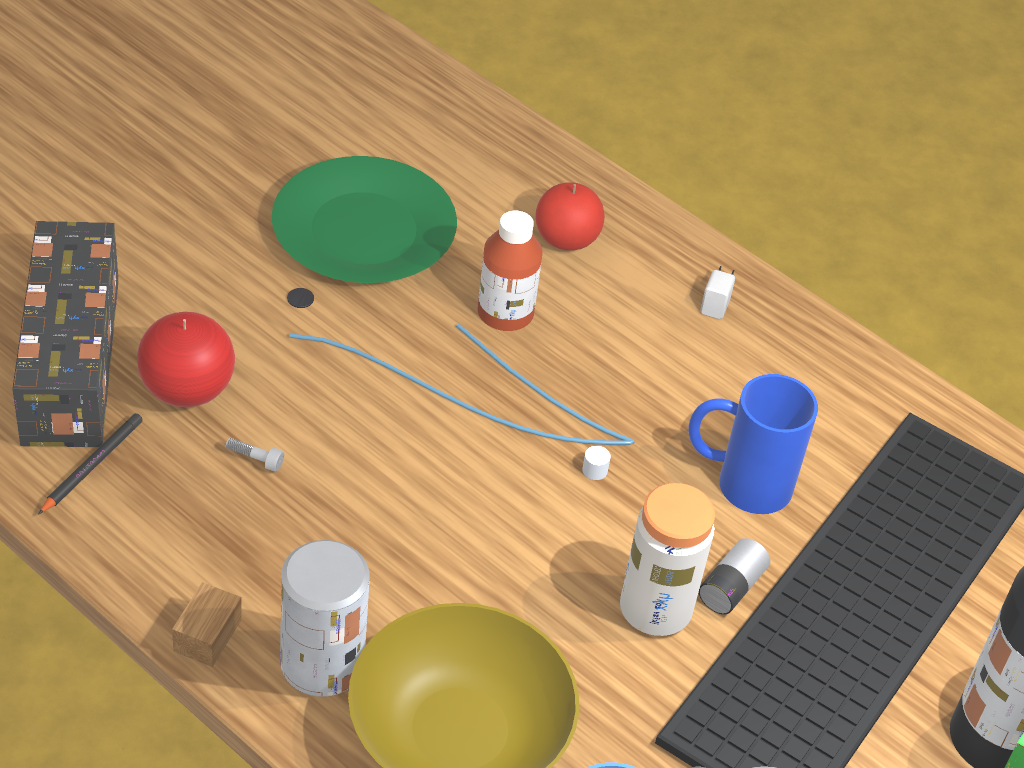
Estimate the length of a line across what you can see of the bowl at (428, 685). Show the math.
Real size ≈ 17.4 cm
Edge pixels: (349, 685), (576, 685)
Apparent size = 576 - 349 = 227 px
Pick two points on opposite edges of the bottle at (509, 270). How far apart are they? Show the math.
Real size ≈ 5.1 cm
Edge pixels: (482, 267), (539, 274)
Apparent size = √((539 - 482)² + (274 - 267)²) = 57 px
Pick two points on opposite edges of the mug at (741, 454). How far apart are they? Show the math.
Real size ≈ 11.8 cm
Edge pixels: (728, 500), (766, 374)
Apparent size = √((766 - 728)² + (500 - 374)²) = 132 px
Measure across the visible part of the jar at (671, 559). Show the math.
Real size ≈ 5.9 cm
Edge pixels: (631, 550), (704, 568)
Apparent size = √((704 - 631)² + (568 - 550)²) = 75 px
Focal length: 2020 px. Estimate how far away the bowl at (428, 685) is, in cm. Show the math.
Depth = focal length × real size / apparent size = 2020 × 17.4 / 227 = 154.8 cm
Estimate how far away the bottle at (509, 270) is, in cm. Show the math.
Depth = focal length × real size / apparent size = 2020 × 5.1 / 57 = 180.7 cm
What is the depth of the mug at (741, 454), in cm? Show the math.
Depth = focal length × real size / apparent size = 2020 × 11.8 / 132 = 180.6 cm
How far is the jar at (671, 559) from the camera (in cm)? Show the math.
Depth = focal length × real size / apparent size = 2020 × 5.9 / 75 = 158.9 cm
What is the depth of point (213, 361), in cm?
172.2
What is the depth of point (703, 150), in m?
2.999
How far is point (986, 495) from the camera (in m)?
1.759
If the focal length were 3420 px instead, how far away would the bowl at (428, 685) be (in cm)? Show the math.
Depth = focal length × real size / apparent size = 3420 × 17.4 / 227 = 262.1 cm
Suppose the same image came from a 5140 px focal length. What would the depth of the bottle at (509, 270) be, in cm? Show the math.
Depth = focal length × real size / apparent size = 5140 × 5.1 / 57 = 459.9 cm
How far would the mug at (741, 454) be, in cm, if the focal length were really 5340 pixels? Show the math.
Depth = focal length × real size / apparent size = 5340 × 11.8 / 132 = 477.4 cm
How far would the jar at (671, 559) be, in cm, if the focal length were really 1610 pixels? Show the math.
Depth = focal length × real size / apparent size = 1610 × 5.9 / 75 = 126.7 cm
